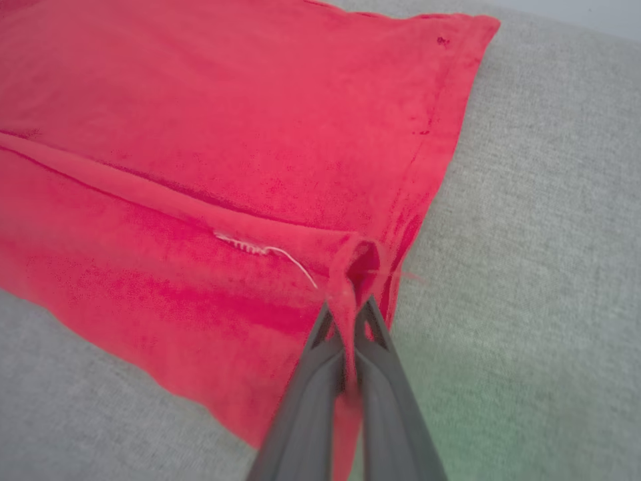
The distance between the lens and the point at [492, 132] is 17.3cm.
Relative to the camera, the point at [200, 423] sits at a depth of 13.7cm.
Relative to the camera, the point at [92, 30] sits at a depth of 23.2cm.
